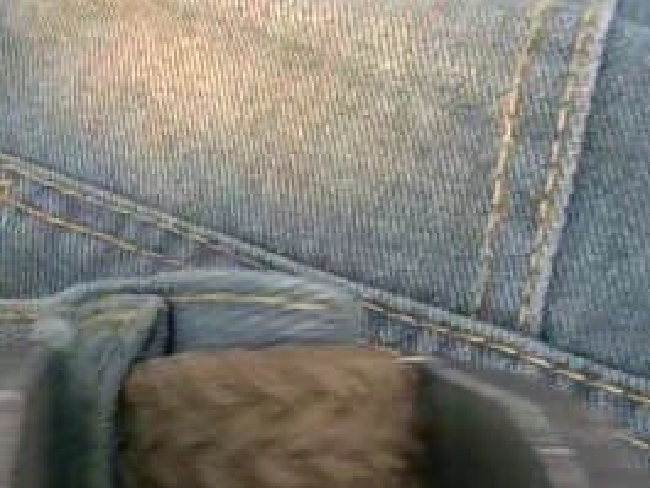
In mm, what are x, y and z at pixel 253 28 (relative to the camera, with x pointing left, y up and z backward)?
(12, 34, -153)

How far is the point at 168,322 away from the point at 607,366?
54mm

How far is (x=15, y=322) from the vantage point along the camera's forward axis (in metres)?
0.109

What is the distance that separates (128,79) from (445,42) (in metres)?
0.048

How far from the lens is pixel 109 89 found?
149 millimetres

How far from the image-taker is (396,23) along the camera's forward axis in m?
0.149

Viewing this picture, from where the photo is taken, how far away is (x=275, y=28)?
0.152 m

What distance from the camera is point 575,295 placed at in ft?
0.416

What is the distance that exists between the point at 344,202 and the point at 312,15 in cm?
3.4

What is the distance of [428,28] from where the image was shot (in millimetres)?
147

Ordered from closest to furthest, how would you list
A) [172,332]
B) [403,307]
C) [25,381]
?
[25,381] → [172,332] → [403,307]

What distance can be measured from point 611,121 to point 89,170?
7.3 centimetres

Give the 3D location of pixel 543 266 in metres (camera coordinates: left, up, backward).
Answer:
(-0.027, -0.003, -0.127)

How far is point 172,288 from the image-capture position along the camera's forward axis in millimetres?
116

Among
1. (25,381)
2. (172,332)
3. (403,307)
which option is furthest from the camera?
(403,307)

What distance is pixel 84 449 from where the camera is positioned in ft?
0.291

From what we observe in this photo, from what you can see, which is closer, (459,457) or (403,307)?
(459,457)

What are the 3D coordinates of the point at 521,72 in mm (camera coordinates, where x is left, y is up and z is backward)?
(-26, 24, -139)

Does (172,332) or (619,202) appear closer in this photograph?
(172,332)

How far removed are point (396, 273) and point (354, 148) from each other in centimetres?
2.1

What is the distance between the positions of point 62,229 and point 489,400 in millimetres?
75

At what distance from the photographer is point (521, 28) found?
0.142 meters
